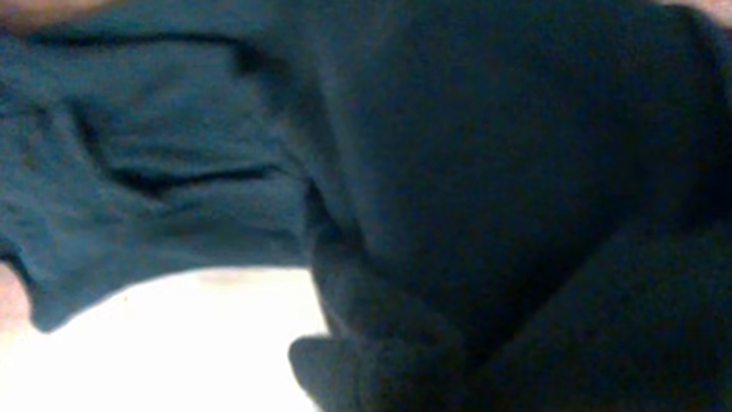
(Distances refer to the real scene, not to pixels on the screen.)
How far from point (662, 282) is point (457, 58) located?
4.55 inches

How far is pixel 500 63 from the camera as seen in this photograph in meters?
0.200

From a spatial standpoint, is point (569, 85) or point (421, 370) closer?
point (421, 370)

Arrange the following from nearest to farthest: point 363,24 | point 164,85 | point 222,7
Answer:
point 363,24
point 222,7
point 164,85

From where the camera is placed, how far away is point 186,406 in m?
0.415

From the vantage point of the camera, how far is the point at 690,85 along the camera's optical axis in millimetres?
168

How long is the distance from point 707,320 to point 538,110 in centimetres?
9.3

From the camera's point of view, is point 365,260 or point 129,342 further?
point 129,342

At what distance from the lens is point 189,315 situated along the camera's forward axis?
37.4 cm

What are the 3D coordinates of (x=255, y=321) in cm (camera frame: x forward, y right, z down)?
(35.3, -7.4, 7.8)

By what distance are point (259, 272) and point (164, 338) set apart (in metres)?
0.114

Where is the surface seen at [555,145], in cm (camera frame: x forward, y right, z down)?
(18.4, 7.1, -2.2)

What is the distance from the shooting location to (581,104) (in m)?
0.184

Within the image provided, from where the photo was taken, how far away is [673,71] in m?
0.173

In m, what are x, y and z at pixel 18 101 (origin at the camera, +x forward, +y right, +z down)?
(0.346, -0.224, -0.068)

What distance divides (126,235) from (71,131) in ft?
0.240

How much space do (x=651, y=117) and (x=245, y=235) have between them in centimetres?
23.0

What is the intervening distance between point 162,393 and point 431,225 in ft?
1.075

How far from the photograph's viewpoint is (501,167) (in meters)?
0.189

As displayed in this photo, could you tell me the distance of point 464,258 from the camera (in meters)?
0.179

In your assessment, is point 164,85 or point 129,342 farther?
point 129,342

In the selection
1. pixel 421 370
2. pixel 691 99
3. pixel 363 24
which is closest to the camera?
pixel 421 370

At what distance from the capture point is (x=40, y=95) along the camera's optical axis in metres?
0.337
